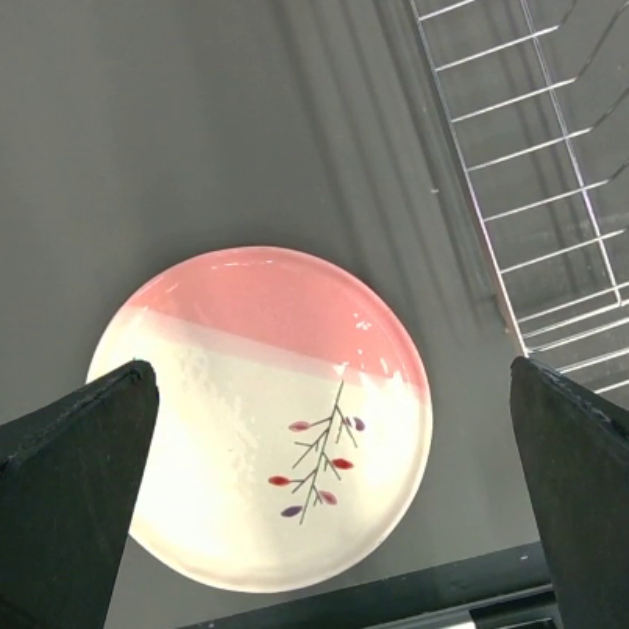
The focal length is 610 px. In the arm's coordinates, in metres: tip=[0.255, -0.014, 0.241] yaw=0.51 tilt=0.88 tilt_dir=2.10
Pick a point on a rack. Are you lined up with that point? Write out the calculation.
Rack: pixel (625, 72)
Going straight down, the gripper lands at: (343, 331)
Error right in the picture ≈ 0.170 m
Error up in the picture ≈ 0.154 m
Picture right, in the arm's axes = (cos(yaw), sin(yaw)) = (cos(0.51), sin(0.51)) = (0.873, 0.488)
Picture up, in the arm's axes = (-sin(yaw), cos(yaw)) = (-0.488, 0.873)
Move = error right * picture right + error up * picture up = 0.170 * (0.873, 0.488) + 0.154 * (-0.488, 0.873) = (0.073, 0.217) m
Goal = tip + move = (0.255, -0.014) + (0.073, 0.217) = (0.328, 0.203) m
Distance to move = sqrt(0.073^2 + 0.217^2) = 0.229 m
Lined up (within 0.02 m)? 0.229 >= 0.02, so no
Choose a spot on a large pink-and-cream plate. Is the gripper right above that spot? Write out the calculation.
Large pink-and-cream plate: pixel (289, 454)
Going straight down, the gripper lands at: (343, 331)
Error right in the picture ≈ -0.033 m
Error up in the picture ≈ -0.075 m
Picture right, in the arm's axes = (cos(yaw), sin(yaw)) = (cos(0.51), sin(0.51)) = (0.873, 0.488)
Picture up, in the arm's axes = (-sin(yaw), cos(yaw)) = (-0.488, 0.873)
Move = error right * picture right + error up * picture up = -0.033 * (0.873, 0.488) + (-0.075) * (-0.488, 0.873) = (0.008, -0.082) m
Goal = tip + move = (0.255, -0.014) + (0.008, -0.082) = (0.263, -0.096) m
Distance to move = sqrt(0.008^2 + (-0.082)^2) = 0.082 m
Lined up (within 0.02 m)? 0.082 >= 0.02, so no
